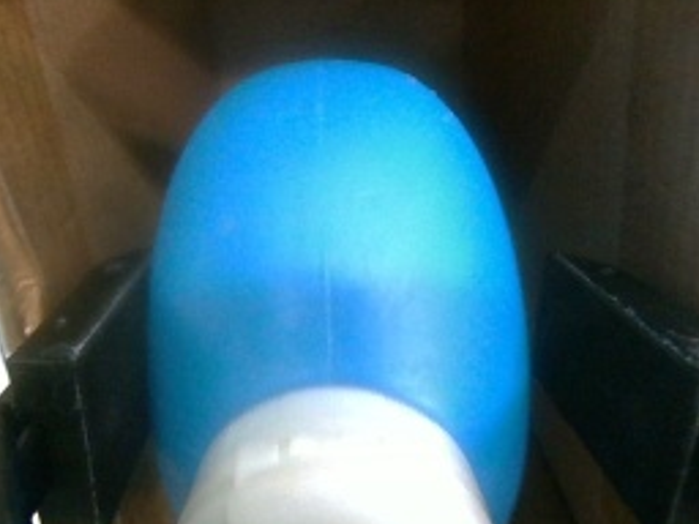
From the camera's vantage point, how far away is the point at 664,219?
84 mm

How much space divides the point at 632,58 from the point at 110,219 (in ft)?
0.301

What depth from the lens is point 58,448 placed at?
64mm

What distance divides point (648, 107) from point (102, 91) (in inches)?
3.71

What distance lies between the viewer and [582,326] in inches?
3.39

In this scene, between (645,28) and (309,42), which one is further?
(309,42)

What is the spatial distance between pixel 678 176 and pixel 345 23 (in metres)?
0.153

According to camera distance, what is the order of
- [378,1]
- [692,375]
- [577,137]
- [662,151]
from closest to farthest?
[692,375]
[662,151]
[577,137]
[378,1]

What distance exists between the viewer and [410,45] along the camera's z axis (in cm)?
21.5

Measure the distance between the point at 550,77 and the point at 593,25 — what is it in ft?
0.072

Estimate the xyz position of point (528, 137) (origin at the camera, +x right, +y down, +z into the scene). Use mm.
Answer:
(39, -28, 136)

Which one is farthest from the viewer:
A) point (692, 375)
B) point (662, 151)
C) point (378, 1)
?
point (378, 1)

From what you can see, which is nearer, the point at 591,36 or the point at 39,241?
the point at 39,241

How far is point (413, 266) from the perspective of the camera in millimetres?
65

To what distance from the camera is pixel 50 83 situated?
0.091 meters

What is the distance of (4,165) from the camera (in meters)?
0.075

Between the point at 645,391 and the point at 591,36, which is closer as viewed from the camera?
the point at 645,391

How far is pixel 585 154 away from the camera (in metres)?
0.115

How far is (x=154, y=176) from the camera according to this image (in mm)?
136

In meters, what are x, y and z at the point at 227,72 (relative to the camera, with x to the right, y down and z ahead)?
(-0.045, -0.070, 0.217)

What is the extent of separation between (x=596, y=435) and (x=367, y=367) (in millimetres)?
42

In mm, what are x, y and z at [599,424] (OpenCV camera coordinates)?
(34, 22, 84)
